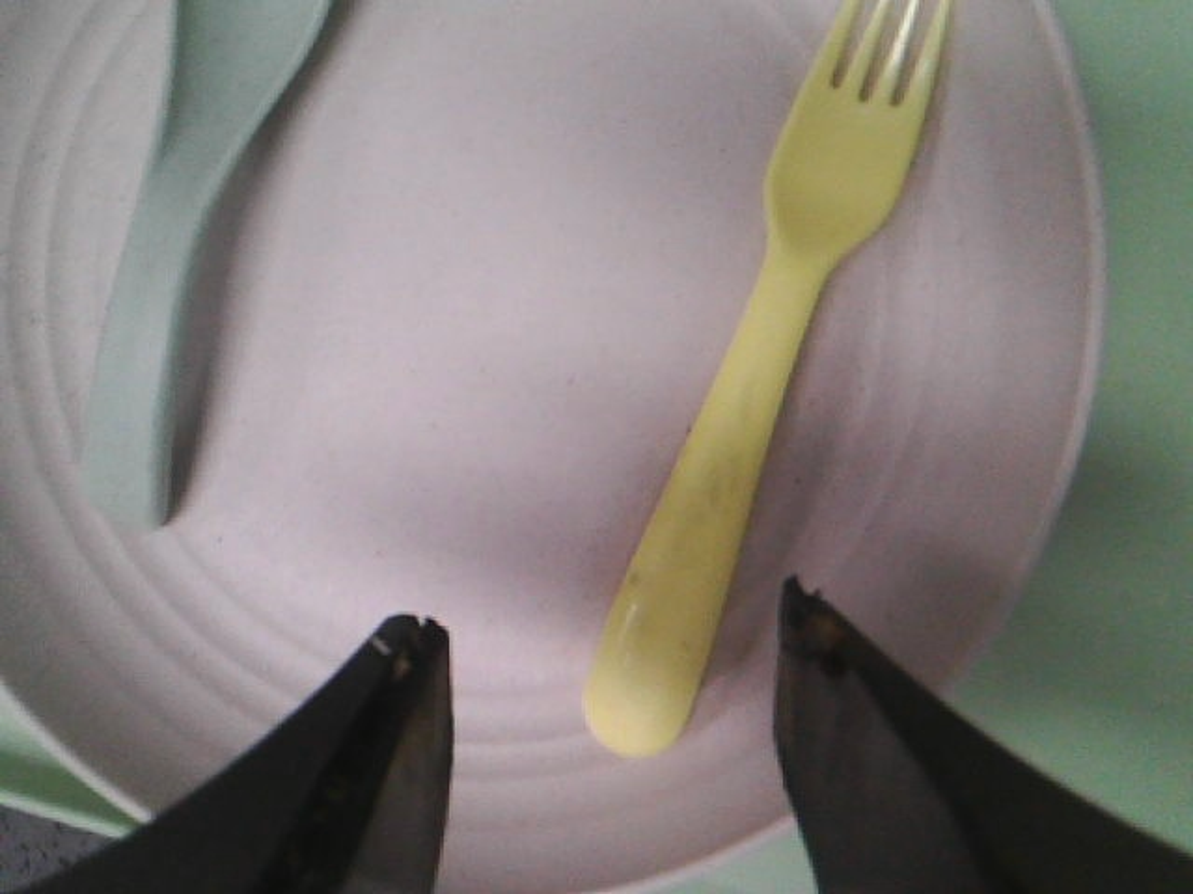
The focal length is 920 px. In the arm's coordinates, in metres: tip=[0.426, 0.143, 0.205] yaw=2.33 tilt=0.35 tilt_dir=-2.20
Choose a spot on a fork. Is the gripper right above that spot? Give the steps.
Fork: at (843, 157)
Going straight down, the gripper lands at: (632, 575)
Offset right in the image ≈ 0.043 m
Offset up in the image ≈ 0.082 m
Image right, in the arm's axes = (cos(yaw), sin(yaw)) = (cos(2.33), sin(2.33)) = (-0.688, 0.725)
Image up, in the arm's axes = (-sin(yaw), cos(yaw)) = (-0.725, -0.688)
Move = offset right × image right + offset up × image up = 0.043 × (-0.688, 0.725) + 0.082 × (-0.725, -0.688) = (-0.089, -0.025) m
Goal = tip + move = (0.426, 0.143) + (-0.089, -0.025) = (0.337, 0.118) m
Distance to move = √((-0.089)² + (-0.025)²) = 0.092 m
Lined up (within 0.02 m)? 0.092 ≥ 0.02, so no
